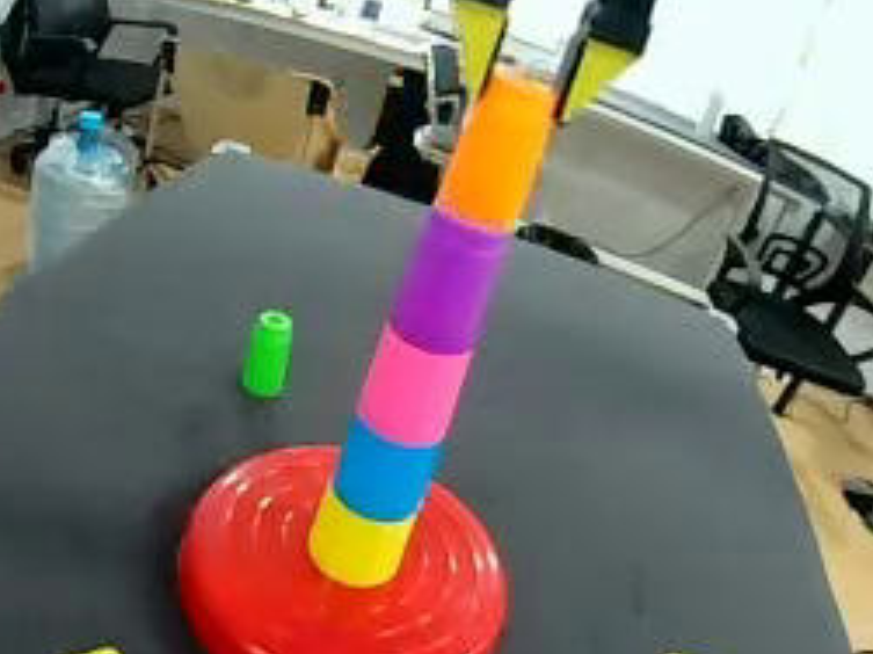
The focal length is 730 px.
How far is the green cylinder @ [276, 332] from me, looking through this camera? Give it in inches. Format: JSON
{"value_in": 18.8}
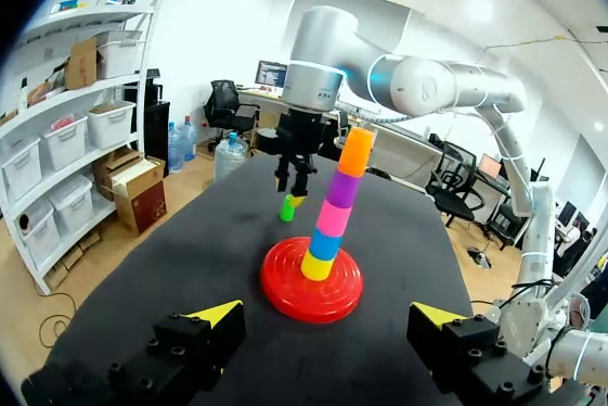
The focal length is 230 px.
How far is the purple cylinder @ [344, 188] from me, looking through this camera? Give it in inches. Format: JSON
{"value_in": 10.7}
